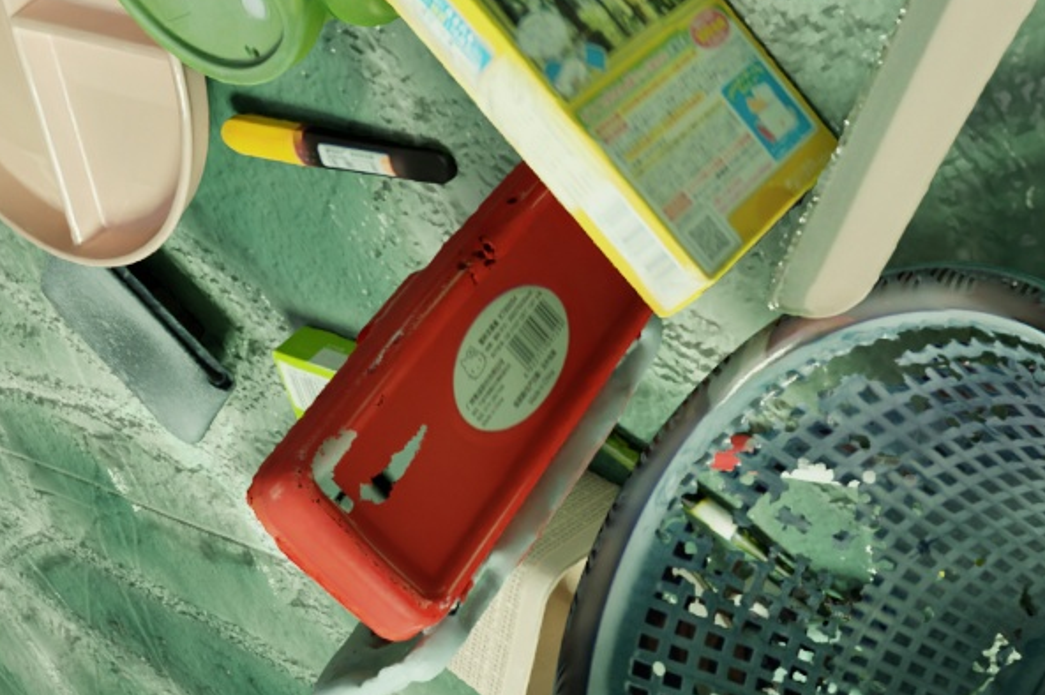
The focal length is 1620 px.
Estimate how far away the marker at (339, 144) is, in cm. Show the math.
Edge pixels: (221, 129), (458, 171)
Actual size parallel to the image plane ≈ 10.1 cm
Size in pixels = √((458 − 221)² + (171 − 129)²) = 241 px
Distance = focal length × actual size ÷ size in pixels = 1620 × 10.1 ÷ 241 = 67.9 cm
